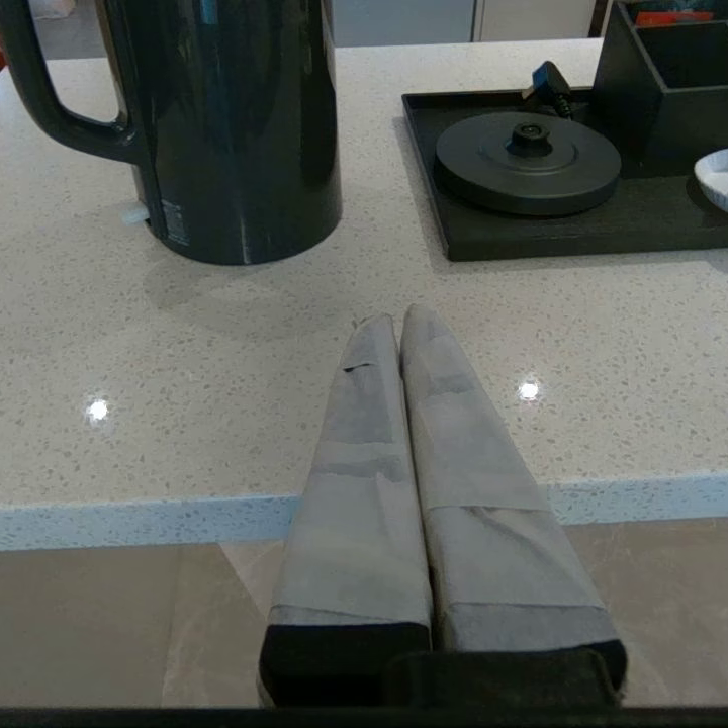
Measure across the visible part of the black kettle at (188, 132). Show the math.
True size ≈ 16.8 cm
Edges: (44, 132), (336, 132)
Apparent size = 336 - 44 = 292 px
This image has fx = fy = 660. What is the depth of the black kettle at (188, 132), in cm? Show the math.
Distance = focal length * true size / apparent size = 660 * 16.8 / 292 = 38.0 cm
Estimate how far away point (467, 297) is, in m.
0.415
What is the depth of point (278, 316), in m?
0.405
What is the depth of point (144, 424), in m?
0.345
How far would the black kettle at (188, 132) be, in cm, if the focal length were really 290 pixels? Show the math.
Distance = focal length * true size / apparent size = 290 * 16.8 / 292 = 16.7 cm
